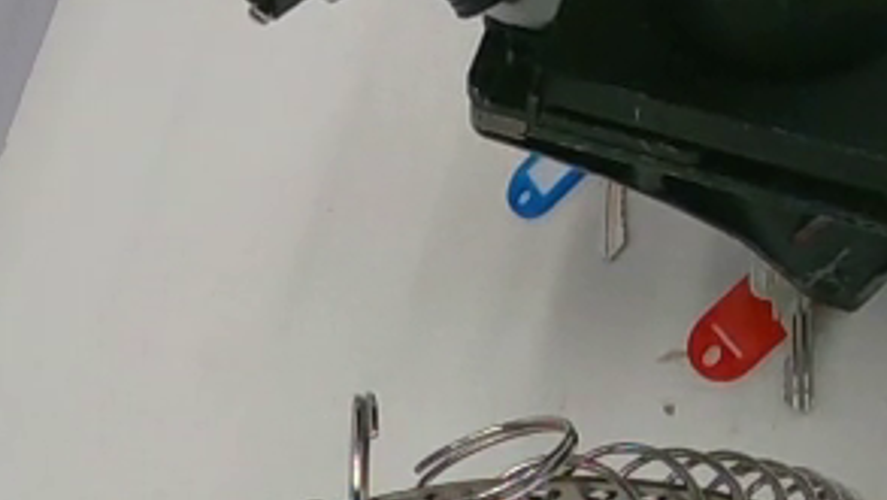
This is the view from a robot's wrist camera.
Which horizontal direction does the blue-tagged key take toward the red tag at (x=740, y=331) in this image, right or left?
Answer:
right
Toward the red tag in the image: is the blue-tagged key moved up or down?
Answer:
down
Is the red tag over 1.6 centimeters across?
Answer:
yes
